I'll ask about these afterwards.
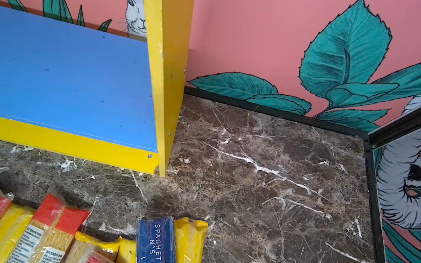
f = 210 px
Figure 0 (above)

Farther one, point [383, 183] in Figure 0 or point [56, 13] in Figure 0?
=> point [383, 183] in Figure 0
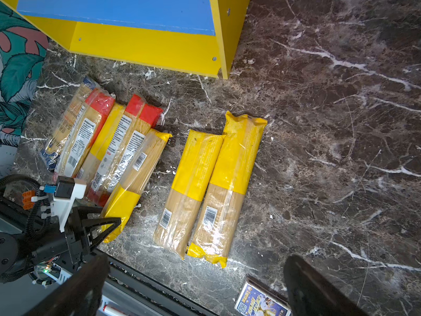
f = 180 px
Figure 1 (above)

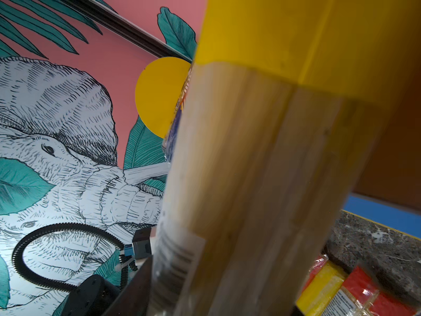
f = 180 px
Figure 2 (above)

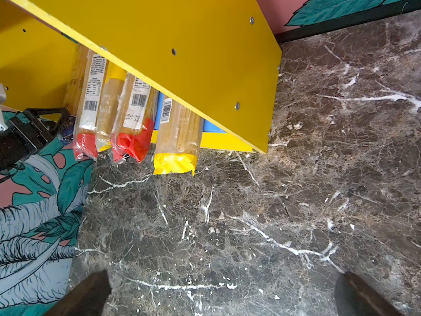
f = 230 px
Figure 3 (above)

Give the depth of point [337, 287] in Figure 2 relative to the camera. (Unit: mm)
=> 384 mm
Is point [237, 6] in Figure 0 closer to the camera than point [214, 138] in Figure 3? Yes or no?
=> yes
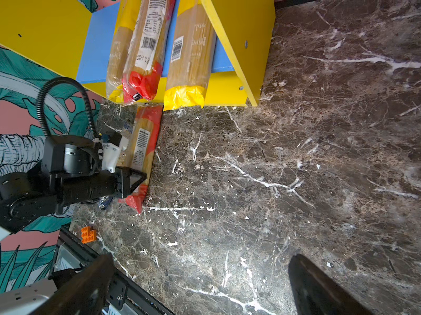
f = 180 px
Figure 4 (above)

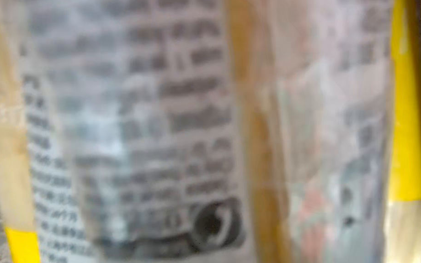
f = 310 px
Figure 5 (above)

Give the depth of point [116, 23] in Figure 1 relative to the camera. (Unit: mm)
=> 338 mm
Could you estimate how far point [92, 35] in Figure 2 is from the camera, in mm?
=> 506 mm
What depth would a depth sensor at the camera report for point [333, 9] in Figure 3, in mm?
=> 417 mm
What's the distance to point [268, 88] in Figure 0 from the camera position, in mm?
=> 582 mm
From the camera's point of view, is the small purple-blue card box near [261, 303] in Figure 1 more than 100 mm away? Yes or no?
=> yes
